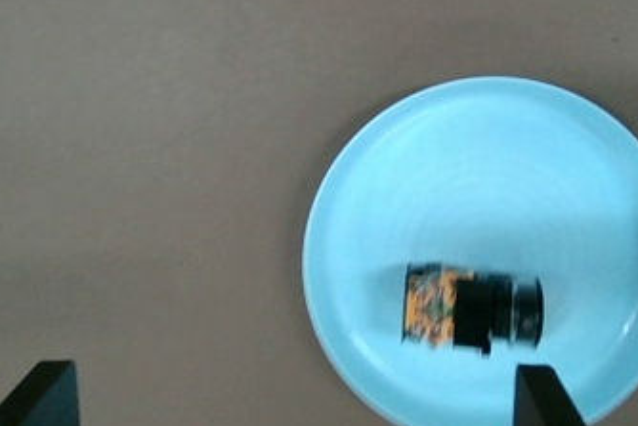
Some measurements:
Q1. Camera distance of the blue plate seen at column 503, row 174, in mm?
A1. 376

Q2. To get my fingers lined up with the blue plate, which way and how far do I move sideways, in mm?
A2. 92 right

